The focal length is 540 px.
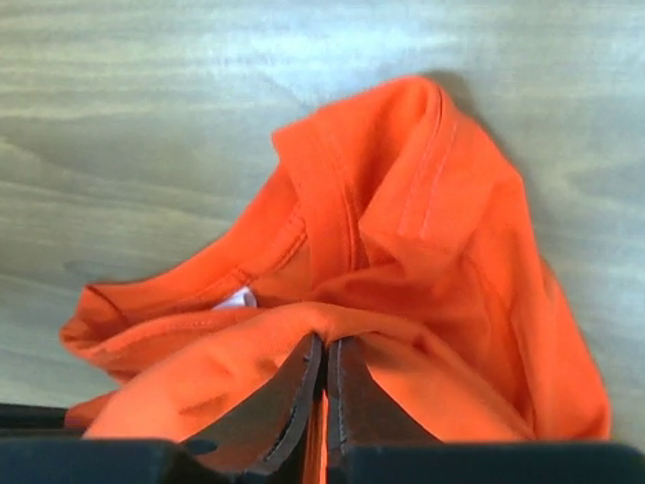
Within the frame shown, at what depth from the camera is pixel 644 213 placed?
0.19 m

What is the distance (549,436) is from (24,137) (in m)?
0.28

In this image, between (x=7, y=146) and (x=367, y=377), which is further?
(x=7, y=146)

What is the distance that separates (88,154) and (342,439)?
0.24 metres

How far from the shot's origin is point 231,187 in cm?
24.9

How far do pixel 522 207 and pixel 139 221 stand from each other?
0.18 metres

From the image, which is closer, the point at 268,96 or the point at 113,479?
the point at 113,479

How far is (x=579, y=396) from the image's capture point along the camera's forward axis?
0.688 ft

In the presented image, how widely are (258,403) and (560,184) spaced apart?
0.506 ft

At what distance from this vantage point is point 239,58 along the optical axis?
227 mm

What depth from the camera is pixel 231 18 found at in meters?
0.22

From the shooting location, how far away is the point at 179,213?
0.26 meters

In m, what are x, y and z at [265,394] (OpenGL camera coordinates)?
(-0.010, -0.028, -0.097)

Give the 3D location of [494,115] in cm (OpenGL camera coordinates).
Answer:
(6.4, 4.6, -20.0)

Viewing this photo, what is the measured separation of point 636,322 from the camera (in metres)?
0.20

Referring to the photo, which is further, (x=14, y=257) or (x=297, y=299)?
(x=14, y=257)

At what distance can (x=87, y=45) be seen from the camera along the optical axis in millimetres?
249

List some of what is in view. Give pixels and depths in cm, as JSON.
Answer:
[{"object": "cloth", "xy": [427, 215], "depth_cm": 19.6}]
